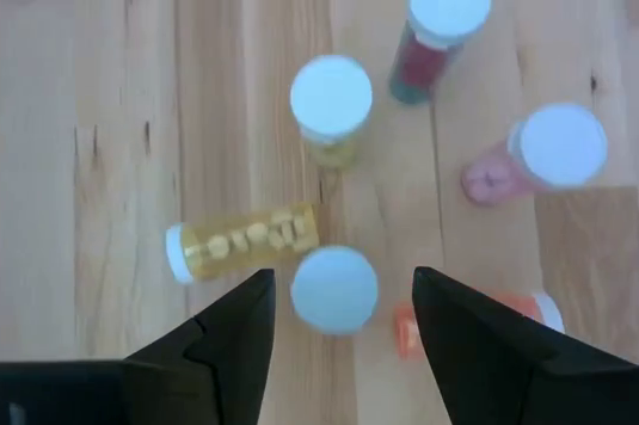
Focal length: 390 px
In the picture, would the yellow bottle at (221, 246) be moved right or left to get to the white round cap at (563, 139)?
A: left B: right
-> B
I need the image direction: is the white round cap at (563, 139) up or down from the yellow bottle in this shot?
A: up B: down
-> A
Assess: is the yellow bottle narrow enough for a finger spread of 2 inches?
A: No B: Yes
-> B
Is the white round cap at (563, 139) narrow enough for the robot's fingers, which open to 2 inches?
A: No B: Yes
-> B
